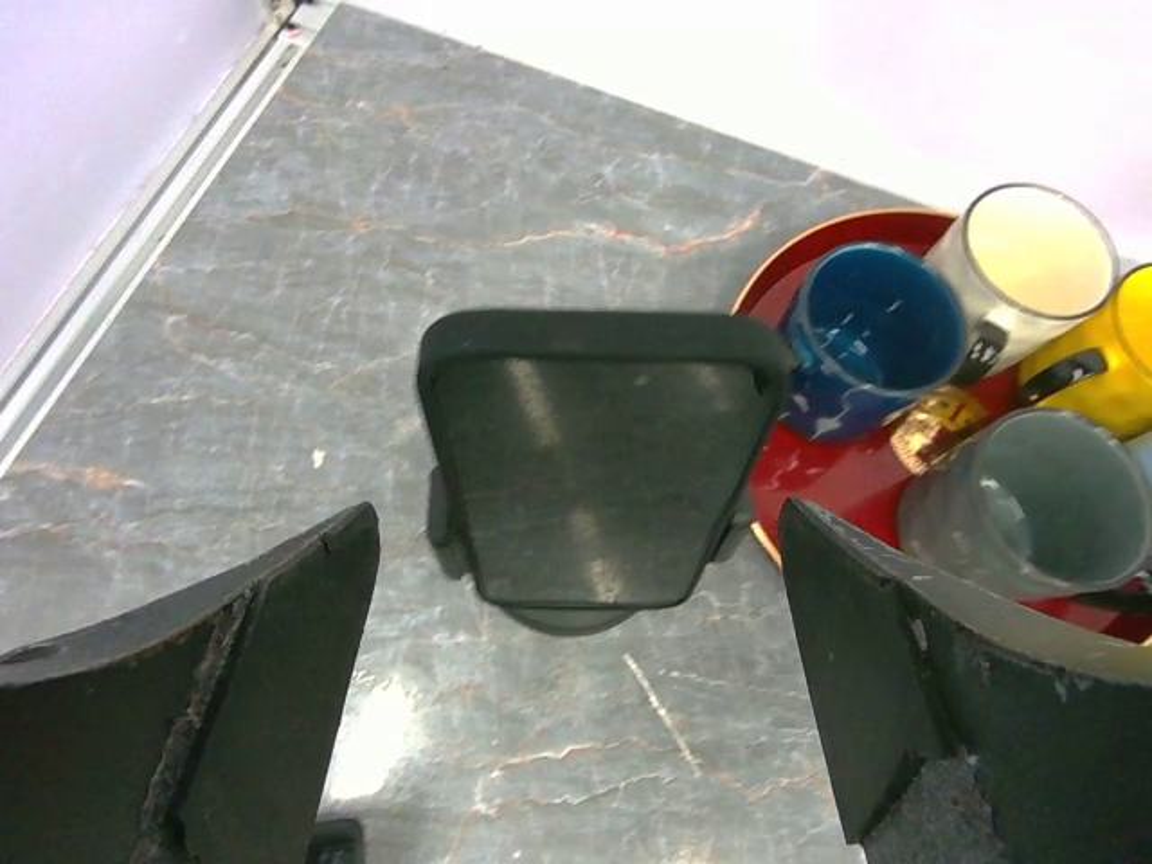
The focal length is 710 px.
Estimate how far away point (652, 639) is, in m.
0.376
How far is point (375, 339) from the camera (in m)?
0.423
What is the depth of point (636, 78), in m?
0.521
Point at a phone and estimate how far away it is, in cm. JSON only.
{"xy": [591, 477], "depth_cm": 17.3}
